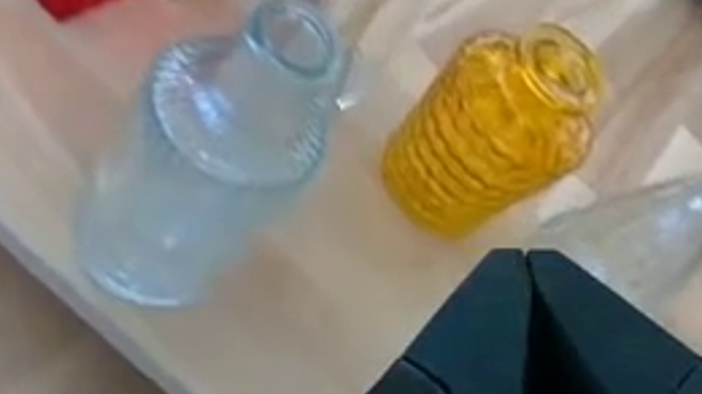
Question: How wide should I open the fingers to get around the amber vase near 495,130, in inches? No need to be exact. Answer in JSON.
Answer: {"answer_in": 3}

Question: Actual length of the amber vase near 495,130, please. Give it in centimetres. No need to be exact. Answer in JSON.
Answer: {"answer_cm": 11}

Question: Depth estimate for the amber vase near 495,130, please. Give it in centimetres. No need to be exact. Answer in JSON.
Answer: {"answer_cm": 36}

